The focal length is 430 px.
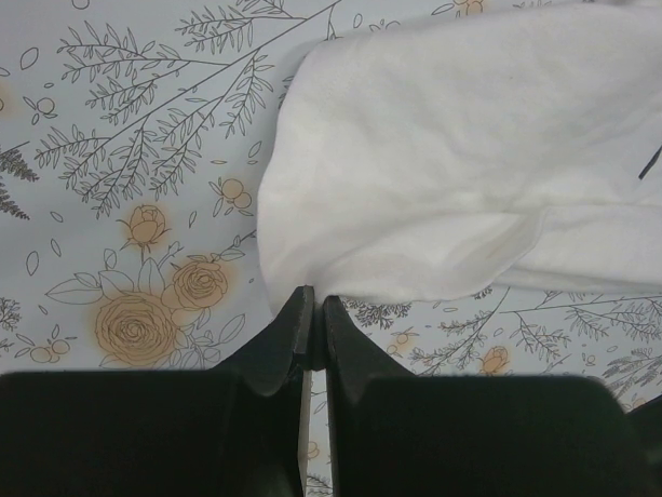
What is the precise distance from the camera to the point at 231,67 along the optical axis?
18.8 cm

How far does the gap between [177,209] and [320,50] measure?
9.8cm

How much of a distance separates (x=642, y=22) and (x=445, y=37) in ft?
0.290

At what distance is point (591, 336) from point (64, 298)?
0.315 meters

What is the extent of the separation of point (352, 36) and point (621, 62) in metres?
0.124

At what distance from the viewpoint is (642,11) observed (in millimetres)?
189

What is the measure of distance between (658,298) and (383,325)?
0.627 ft

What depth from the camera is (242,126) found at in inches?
7.73

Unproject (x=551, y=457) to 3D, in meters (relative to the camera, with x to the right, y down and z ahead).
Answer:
(0.016, 0.015, 0.030)

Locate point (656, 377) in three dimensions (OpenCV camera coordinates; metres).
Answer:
(0.233, 0.093, 0.307)

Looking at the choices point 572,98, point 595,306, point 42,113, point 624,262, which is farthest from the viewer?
point 595,306

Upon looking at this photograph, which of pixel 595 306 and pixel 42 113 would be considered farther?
pixel 595 306

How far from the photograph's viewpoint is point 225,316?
0.223 m

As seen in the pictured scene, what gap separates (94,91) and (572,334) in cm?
30.5

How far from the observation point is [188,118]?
7.48 inches

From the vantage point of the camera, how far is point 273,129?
200 millimetres

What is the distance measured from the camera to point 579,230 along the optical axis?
0.228 meters

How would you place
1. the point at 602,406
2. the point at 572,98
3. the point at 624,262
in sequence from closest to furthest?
the point at 602,406 < the point at 572,98 < the point at 624,262

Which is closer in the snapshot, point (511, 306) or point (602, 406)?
point (602, 406)

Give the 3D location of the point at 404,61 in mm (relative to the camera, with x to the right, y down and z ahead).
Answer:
(32, -82, 186)

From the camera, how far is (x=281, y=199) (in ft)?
0.623

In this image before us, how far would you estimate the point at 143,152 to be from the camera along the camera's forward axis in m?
0.191

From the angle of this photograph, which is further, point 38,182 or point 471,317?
point 471,317
